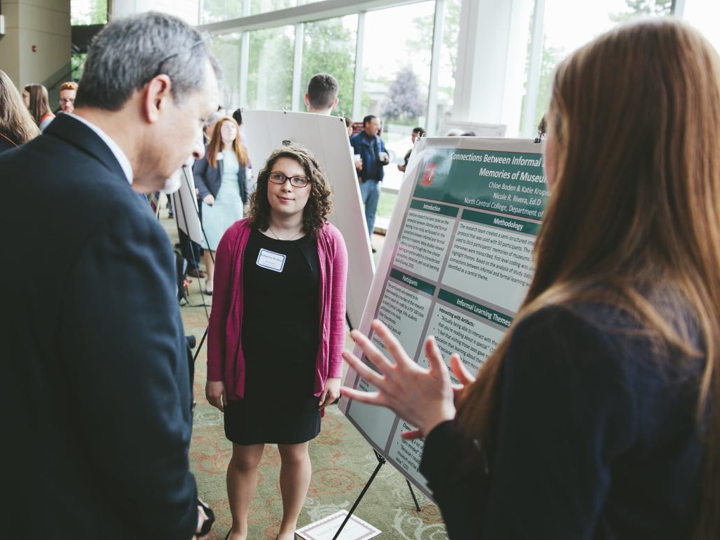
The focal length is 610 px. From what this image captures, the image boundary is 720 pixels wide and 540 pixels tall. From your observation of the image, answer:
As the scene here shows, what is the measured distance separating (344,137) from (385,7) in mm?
6563

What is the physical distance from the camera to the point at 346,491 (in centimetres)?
268

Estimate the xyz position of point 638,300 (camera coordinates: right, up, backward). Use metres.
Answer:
(0.30, -0.03, -0.70)

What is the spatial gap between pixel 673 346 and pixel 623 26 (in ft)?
1.29

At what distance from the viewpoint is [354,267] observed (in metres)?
2.51

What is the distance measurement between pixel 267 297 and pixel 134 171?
1.08 meters

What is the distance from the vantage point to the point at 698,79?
747mm

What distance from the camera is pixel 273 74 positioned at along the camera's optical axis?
34.2 feet

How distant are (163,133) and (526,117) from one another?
6268mm

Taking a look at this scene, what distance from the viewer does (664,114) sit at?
737 millimetres

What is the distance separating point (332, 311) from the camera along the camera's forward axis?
209cm

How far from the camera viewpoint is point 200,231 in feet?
14.7

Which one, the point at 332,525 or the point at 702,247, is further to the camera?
the point at 332,525

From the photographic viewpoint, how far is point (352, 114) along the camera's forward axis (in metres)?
9.01

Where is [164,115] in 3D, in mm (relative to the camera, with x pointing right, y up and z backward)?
(-316, 250, -964)

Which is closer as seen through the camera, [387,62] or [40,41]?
[387,62]

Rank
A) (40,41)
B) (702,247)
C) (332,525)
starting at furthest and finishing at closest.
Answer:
(40,41) > (332,525) > (702,247)

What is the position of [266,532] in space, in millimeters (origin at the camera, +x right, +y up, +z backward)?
(-362, -1008, -2318)

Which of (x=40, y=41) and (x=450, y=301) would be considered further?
(x=40, y=41)

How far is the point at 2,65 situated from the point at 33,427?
16992 mm

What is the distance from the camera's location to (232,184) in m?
4.85

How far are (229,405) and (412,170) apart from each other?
1.00m

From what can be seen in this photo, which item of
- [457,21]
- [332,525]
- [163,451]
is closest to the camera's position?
[163,451]
